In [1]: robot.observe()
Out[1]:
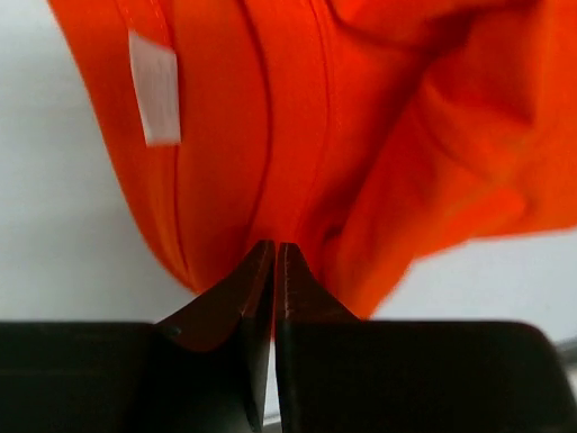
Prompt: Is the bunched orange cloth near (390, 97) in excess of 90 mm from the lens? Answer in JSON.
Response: {"estimate": true}

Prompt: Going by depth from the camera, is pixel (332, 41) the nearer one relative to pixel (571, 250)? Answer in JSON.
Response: {"estimate": true}

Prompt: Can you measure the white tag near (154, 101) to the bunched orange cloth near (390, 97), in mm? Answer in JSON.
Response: {"estimate_mm": 80}

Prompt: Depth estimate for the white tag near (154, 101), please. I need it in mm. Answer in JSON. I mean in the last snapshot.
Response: {"estimate_mm": 133}

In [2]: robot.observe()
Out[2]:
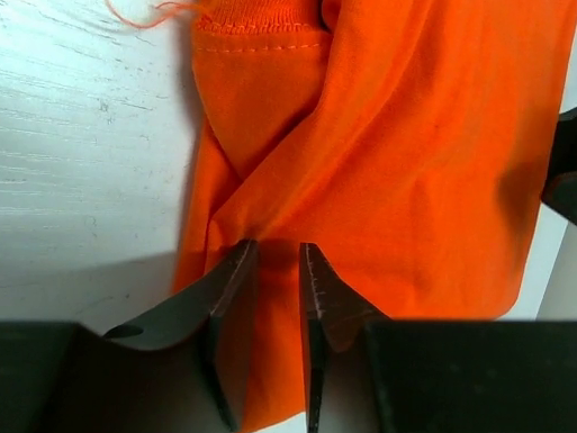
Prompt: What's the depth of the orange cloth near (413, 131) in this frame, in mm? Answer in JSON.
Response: {"estimate_mm": 156}

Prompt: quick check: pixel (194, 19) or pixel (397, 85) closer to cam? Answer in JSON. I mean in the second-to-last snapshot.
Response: {"estimate": "pixel (194, 19)"}

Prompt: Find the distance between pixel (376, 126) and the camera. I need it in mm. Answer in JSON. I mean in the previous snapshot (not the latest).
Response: {"estimate_mm": 159}

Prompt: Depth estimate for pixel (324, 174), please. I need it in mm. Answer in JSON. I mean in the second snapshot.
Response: {"estimate_mm": 143}

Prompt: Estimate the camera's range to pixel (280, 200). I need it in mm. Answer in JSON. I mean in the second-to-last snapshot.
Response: {"estimate_mm": 164}

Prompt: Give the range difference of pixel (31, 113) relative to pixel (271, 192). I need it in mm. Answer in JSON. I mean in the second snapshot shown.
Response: {"estimate_mm": -38}

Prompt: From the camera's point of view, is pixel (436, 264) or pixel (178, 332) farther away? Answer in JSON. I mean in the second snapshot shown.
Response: {"estimate": "pixel (436, 264)"}

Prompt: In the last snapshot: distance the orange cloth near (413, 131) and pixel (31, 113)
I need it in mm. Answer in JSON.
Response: {"estimate_mm": 118}

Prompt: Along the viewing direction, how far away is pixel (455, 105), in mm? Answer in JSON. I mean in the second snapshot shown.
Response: {"estimate_mm": 168}

